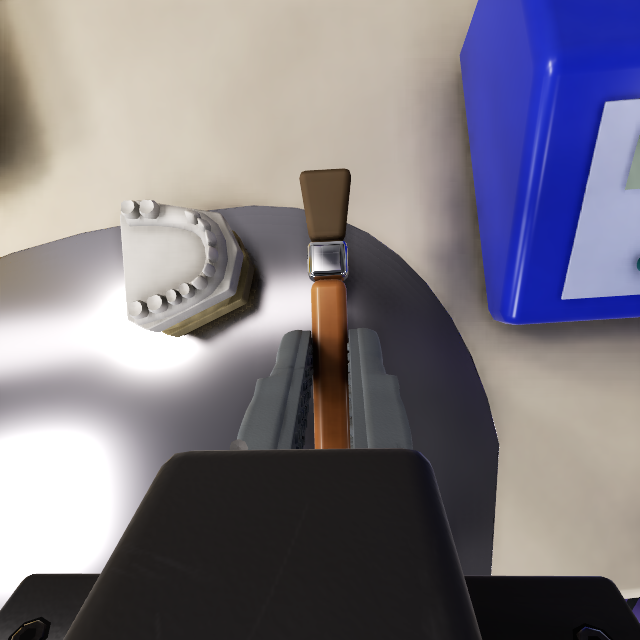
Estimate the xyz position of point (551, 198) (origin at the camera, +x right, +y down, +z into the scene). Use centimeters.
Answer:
(9.9, -5.2, 18.2)

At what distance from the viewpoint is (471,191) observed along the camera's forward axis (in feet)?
0.857

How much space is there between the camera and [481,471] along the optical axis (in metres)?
0.238

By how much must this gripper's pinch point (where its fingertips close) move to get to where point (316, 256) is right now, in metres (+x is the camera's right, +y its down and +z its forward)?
(-0.006, -0.036, -0.001)

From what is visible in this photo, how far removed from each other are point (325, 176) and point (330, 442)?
0.340ft

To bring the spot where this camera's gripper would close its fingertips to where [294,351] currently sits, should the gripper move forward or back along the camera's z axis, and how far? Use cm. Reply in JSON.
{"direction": "back", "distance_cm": 2.1}

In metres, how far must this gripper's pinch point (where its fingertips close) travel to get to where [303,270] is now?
0.102

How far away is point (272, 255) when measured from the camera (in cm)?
26.3

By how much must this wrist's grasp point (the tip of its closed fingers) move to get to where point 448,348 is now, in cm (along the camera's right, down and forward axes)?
(7.0, 0.5, 8.0)

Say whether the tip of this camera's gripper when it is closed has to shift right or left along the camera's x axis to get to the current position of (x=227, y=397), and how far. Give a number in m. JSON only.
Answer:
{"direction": "left", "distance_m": 0.059}

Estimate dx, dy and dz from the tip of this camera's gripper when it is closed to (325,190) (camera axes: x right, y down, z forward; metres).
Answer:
(-0.002, -0.063, 0.003)

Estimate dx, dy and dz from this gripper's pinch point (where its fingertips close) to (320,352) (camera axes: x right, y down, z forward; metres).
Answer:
(-0.004, 0.001, -0.007)

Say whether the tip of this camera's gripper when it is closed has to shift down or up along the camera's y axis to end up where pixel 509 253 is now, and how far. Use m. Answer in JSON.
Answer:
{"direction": "up", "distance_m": 0.043}

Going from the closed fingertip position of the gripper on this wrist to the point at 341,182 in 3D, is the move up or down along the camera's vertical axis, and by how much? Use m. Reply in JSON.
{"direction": "up", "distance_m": 0.066}

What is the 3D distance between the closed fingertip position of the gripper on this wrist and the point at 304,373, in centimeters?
3.5

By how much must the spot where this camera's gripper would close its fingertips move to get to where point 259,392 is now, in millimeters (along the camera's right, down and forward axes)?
(-22, 10, -45)

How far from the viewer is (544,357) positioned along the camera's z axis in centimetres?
24.5

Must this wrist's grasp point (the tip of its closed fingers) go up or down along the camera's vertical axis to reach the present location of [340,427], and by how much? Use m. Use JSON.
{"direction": "down", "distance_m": 0.028}
